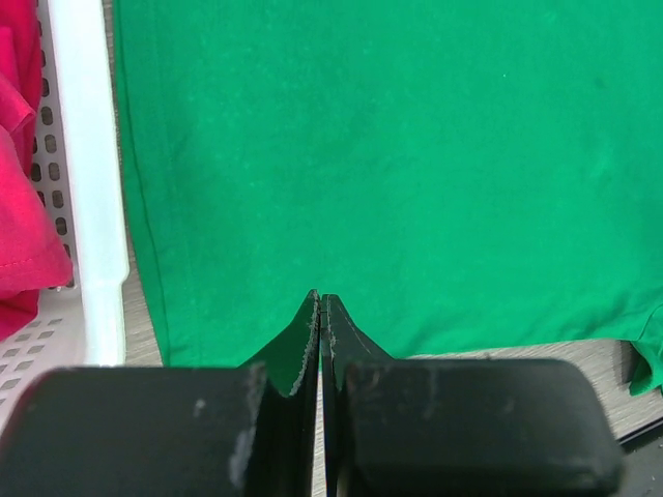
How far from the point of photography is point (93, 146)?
150 millimetres

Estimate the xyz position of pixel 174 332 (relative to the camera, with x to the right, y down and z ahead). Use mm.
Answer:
(-101, 53, 260)

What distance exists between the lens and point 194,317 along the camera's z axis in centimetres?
26.3

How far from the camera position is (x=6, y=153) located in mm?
169

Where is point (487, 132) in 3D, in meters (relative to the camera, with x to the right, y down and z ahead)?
(0.118, -0.091, 0.309)

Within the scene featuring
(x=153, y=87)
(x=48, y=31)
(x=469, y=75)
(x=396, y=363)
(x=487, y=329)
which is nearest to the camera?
(x=396, y=363)

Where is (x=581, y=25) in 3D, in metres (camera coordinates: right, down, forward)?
(0.201, -0.182, 0.324)

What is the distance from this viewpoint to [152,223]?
9.91 inches

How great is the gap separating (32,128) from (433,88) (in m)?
0.252

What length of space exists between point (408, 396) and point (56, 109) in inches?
10.60

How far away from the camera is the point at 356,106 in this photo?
28.1cm

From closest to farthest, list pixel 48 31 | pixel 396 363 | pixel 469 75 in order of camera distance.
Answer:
pixel 396 363
pixel 48 31
pixel 469 75

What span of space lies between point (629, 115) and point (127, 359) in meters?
0.434

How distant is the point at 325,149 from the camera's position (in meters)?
0.278

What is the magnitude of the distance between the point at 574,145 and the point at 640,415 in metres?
0.263

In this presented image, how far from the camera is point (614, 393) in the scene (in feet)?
1.208

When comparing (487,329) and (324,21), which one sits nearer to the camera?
(324,21)

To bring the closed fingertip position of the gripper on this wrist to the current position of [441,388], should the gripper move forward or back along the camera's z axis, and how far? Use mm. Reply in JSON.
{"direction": "back", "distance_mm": 116}

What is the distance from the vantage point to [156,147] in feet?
0.817

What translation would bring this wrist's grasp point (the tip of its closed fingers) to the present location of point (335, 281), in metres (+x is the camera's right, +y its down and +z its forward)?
(0.005, 0.003, 0.137)

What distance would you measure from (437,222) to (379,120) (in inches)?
3.36

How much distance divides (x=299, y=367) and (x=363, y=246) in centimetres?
21.3

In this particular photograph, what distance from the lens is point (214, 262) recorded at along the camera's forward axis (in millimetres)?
264

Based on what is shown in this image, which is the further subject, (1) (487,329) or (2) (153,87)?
(1) (487,329)

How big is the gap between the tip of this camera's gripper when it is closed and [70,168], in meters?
0.106

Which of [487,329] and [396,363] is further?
[487,329]

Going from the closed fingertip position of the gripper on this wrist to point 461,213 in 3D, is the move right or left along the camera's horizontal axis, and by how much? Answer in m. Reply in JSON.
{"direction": "right", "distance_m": 0.101}
